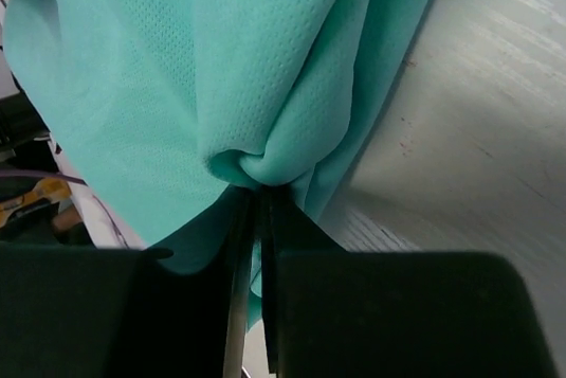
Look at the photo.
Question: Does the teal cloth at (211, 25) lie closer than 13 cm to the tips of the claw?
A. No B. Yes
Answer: B. Yes

